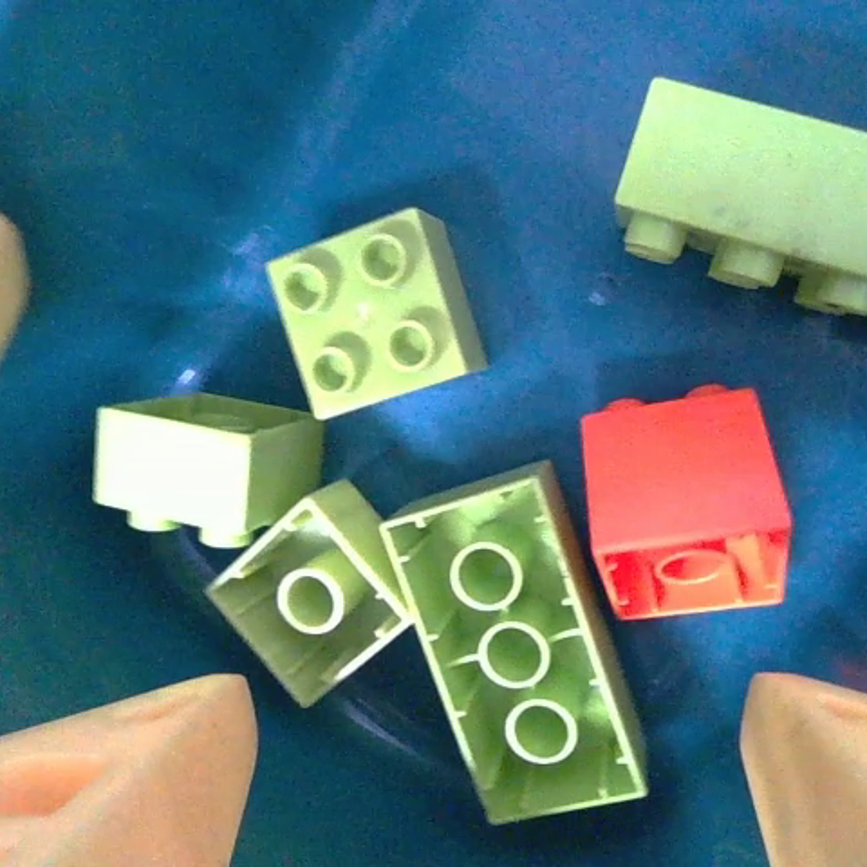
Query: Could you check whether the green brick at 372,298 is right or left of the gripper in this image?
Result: Left.
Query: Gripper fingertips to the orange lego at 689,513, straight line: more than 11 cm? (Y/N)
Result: N.
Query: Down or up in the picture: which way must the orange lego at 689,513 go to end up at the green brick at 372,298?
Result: Up.
